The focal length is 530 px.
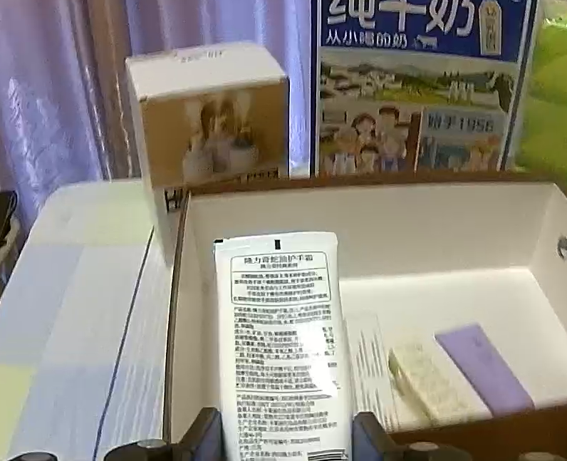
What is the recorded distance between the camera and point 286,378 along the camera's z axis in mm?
152

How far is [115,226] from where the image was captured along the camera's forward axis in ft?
1.91

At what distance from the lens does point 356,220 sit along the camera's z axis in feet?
1.51

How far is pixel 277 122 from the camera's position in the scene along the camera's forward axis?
1.555 feet

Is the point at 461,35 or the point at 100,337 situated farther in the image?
the point at 461,35

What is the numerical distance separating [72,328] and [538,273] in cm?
45.6

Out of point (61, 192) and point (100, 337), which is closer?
point (100, 337)

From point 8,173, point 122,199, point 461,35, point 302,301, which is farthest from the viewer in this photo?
point 8,173

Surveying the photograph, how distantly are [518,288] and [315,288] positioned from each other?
392 millimetres

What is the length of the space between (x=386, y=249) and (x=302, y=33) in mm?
1025

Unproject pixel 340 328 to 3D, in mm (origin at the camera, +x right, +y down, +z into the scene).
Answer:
(18, 30, 163)

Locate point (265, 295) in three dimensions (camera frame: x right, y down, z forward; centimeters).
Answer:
(-0.6, 2.1, 16.9)

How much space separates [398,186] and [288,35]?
1.04 metres

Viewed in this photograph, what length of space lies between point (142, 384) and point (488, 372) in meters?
0.28

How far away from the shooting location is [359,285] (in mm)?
499

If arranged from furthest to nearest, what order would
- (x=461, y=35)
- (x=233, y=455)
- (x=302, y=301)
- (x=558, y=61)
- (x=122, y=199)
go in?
(x=122, y=199)
(x=461, y=35)
(x=558, y=61)
(x=302, y=301)
(x=233, y=455)

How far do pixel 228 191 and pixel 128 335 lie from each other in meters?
0.15

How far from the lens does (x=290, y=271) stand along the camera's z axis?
0.17 metres

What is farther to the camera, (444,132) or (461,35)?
(444,132)

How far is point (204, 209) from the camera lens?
0.44 metres

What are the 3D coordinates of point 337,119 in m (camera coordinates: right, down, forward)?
(0.056, -0.118, 0.553)

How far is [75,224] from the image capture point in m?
0.59

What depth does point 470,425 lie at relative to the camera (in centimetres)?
24.3
